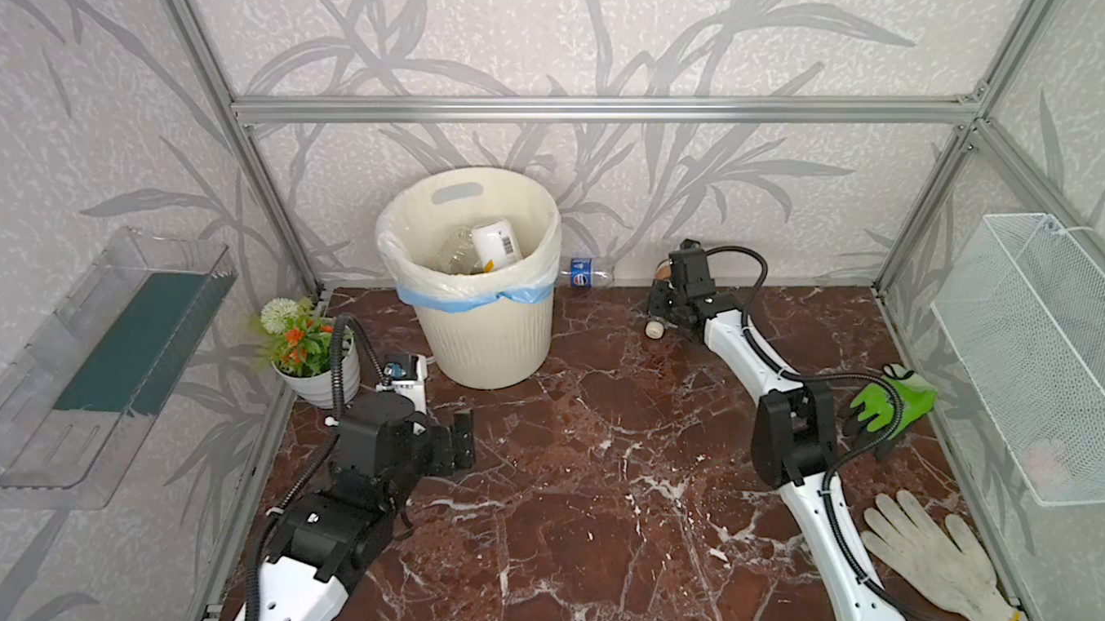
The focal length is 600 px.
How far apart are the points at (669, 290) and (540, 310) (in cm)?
23.9
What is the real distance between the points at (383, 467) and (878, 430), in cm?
81.9
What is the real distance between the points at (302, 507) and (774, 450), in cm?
53.8
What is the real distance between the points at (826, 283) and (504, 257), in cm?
73.1
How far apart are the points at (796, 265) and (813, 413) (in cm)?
56.7
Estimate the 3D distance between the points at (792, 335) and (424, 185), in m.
0.733
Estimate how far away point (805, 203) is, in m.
1.147
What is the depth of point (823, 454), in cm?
76.1
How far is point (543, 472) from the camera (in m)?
0.975
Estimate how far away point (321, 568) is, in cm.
49.0
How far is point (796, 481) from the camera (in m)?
0.746
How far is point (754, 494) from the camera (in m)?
0.948
